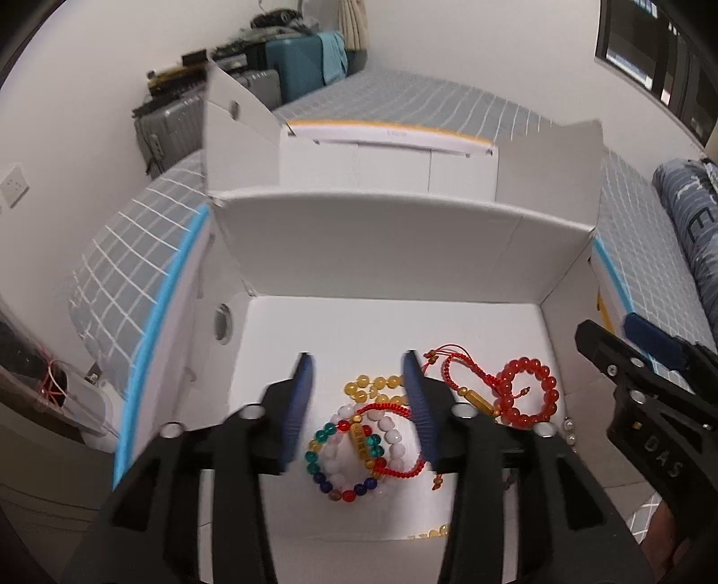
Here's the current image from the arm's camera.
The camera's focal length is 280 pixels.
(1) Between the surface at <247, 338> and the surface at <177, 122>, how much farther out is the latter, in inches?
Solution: about 9.2 in
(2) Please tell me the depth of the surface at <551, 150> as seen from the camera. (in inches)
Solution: about 9.2 in
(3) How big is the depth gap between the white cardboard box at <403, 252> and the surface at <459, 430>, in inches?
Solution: about 5.8 in
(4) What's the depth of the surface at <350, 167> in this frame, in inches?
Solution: about 14.6 in
